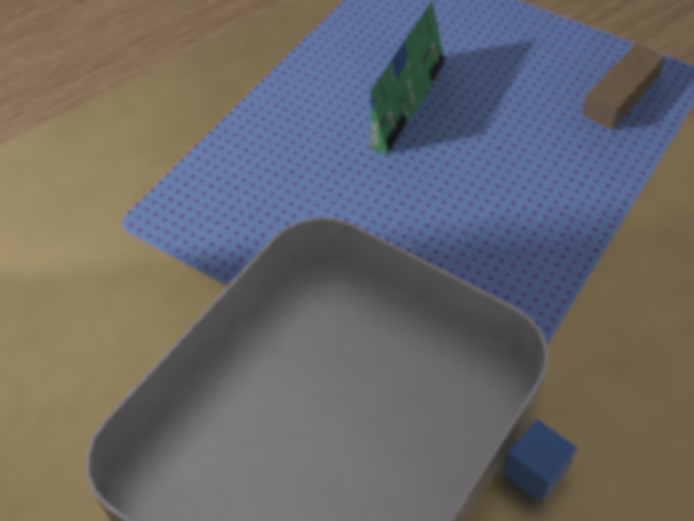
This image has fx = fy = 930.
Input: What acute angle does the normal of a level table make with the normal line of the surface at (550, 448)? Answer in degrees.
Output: roughly 0°
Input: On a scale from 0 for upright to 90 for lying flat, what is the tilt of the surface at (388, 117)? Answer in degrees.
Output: roughly 13°
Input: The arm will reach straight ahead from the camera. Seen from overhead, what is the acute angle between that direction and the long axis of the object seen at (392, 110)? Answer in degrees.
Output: roughly 28°
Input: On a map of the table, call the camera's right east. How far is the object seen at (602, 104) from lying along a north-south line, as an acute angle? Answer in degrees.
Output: roughly 42°
